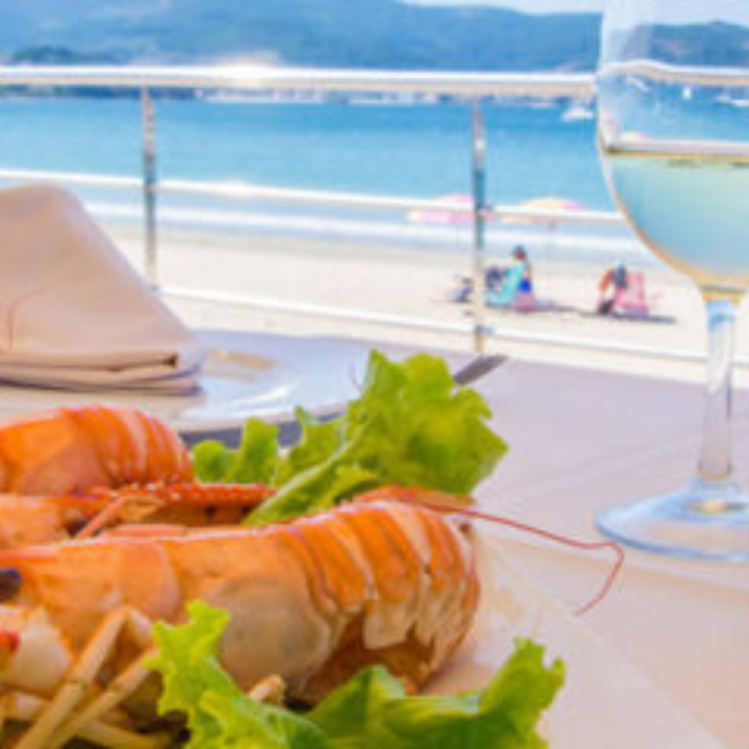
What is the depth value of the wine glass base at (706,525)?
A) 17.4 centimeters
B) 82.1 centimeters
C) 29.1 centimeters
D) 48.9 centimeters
B) 82.1 centimeters
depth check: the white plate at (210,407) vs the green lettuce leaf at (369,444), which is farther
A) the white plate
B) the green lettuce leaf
A) the white plate
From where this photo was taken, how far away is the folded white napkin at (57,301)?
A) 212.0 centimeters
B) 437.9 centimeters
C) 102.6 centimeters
C) 102.6 centimeters
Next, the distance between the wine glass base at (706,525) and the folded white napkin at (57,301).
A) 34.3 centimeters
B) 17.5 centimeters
A) 34.3 centimeters
